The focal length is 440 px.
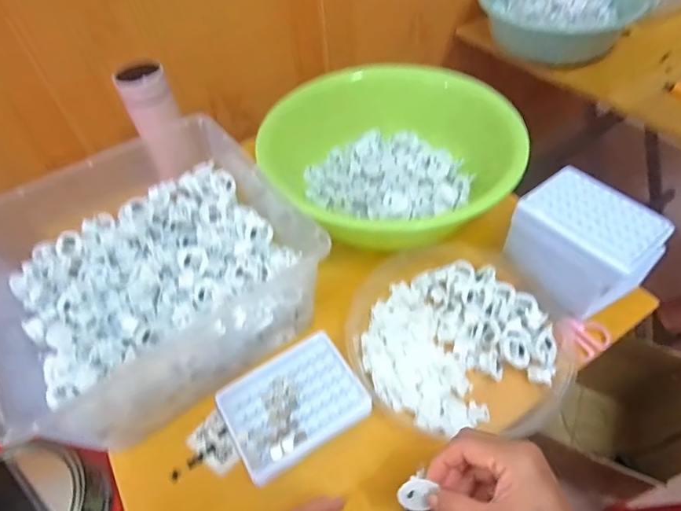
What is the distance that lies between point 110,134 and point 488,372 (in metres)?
0.678

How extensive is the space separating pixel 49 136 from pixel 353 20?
0.566m

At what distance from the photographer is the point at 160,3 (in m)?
0.690

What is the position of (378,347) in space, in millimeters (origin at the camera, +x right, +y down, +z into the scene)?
(42, 102, 490)

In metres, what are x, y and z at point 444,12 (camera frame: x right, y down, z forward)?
(0.233, -0.540, 0.980)

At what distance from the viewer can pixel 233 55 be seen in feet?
2.541

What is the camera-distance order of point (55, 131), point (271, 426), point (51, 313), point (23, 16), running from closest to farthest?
point (271, 426) → point (51, 313) → point (23, 16) → point (55, 131)

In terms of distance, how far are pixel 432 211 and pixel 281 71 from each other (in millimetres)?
417

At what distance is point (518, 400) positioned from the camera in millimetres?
454

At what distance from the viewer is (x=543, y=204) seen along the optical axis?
0.468 meters

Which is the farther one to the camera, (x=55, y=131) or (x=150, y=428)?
(x=55, y=131)

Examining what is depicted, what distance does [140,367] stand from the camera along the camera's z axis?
15.80 inches

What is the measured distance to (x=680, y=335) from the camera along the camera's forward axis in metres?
0.941

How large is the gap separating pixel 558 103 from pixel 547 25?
338mm

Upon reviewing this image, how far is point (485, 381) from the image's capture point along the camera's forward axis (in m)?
0.471

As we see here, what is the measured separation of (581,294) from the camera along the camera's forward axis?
479 millimetres

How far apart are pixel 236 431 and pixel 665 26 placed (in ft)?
3.445

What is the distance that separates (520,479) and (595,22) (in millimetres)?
861

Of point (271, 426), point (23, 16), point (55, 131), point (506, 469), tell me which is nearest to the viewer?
point (506, 469)

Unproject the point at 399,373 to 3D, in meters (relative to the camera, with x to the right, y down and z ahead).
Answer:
(0.063, 0.125, 0.467)

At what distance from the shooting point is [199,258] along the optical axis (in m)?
0.510

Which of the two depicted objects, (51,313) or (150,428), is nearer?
(150,428)

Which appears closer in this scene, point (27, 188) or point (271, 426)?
point (271, 426)
